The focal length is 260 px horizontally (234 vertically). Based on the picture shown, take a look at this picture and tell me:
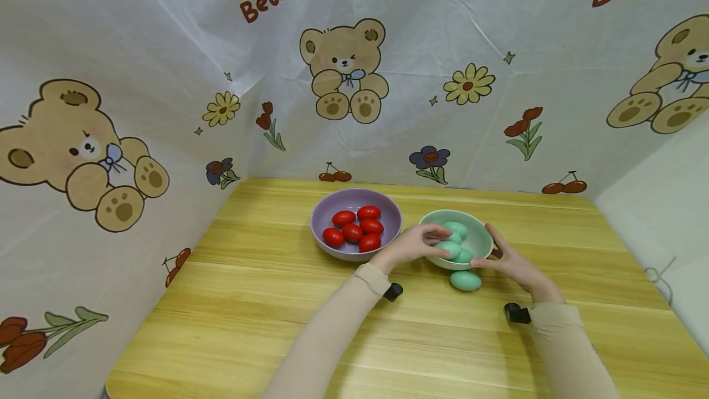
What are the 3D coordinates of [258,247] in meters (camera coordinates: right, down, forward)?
(-0.228, 0.131, 0.636)

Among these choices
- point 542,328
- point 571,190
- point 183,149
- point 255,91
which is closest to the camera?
point 542,328

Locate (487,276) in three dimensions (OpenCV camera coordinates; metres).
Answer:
(0.288, 0.181, 0.550)

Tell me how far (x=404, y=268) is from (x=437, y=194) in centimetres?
28.7

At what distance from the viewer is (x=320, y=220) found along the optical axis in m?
0.603

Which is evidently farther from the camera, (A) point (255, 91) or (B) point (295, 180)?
(B) point (295, 180)

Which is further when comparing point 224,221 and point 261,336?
point 224,221

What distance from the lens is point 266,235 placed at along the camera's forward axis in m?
0.665

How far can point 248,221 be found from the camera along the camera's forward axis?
0.695m

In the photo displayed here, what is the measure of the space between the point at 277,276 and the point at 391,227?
283 mm

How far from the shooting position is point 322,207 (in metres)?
0.595

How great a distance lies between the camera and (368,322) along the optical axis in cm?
49.6

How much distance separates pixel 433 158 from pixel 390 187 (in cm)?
16.2

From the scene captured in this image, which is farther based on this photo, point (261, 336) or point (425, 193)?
point (425, 193)

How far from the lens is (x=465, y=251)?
1.768 ft

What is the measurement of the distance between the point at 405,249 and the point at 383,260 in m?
0.046

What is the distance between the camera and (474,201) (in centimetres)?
70.6

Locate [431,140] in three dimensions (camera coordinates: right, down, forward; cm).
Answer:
(19.0, -15.5, 61.9)

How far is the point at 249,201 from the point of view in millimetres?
750

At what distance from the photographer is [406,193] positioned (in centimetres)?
75.7

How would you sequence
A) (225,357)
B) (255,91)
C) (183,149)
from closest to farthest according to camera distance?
(225,357) → (183,149) → (255,91)

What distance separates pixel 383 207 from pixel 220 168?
1.456ft

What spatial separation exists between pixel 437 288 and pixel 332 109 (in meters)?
0.494
